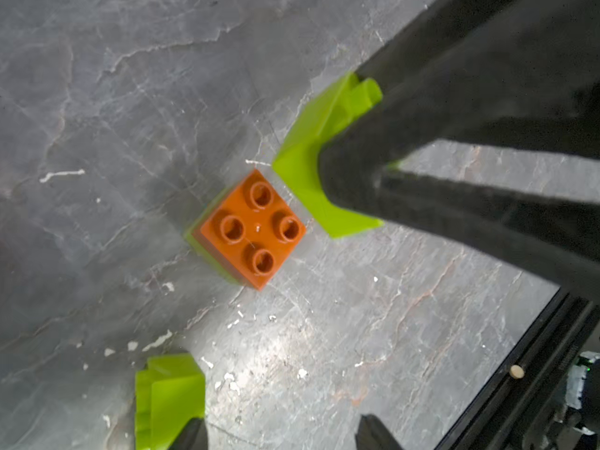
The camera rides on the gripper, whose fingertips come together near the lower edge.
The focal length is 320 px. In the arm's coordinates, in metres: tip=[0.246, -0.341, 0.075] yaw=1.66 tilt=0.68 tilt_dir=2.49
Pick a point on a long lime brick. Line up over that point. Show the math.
Long lime brick: at (170, 397)
Going straight down, the gripper lands at: (216, 375)
Offset right in the image ≈ -0.026 m
Offset up in the image ≈ 0.005 m, ignoring height (the point only appears below the landing spot because of the viewpoint)
Image right, in the arm's axes = (cos(yaw), sin(yaw)) = (cos(1.66), sin(1.66)) = (-0.089, 0.996)
Image up, in the arm's axes = (-sin(yaw), cos(yaw)) = (-0.996, -0.089)
Move = offset right · image right + offset up · image up = -0.026 · (-0.089, 0.996) + 0.005 · (-0.996, -0.089) = (-0.003, -0.026) m
Target = tip + move = (0.246, -0.341) + (-0.003, -0.026) = (0.243, -0.367) m
Distance to move = √((-0.003)² + (-0.026)²) = 0.026 m
Lined up before moving (within 0.02 m)? 0.026 ≥ 0.02, so no
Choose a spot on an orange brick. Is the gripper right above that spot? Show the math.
Orange brick: at (253, 227)
Going straight down, the gripper lands at: (216, 375)
Offset right in the image ≈ 0.002 m
Offset up in the image ≈ 0.062 m
Image right, in the arm's axes = (cos(yaw), sin(yaw)) = (cos(1.66), sin(1.66)) = (-0.089, 0.996)
Image up, in the arm's axes = (-sin(yaw), cos(yaw)) = (-0.996, -0.089)
Move = offset right · image right + offset up · image up = 0.002 · (-0.089, 0.996) + 0.062 · (-0.996, -0.089) = (-0.062, -0.004) m
Target = tip + move = (0.246, -0.341) + (-0.062, -0.004) = (0.184, -0.345) m
Distance to move = √((-0.062)² + (-0.004)²) = 0.062 m
Lined up (within 0.02 m)? 0.062 ≥ 0.02, so no
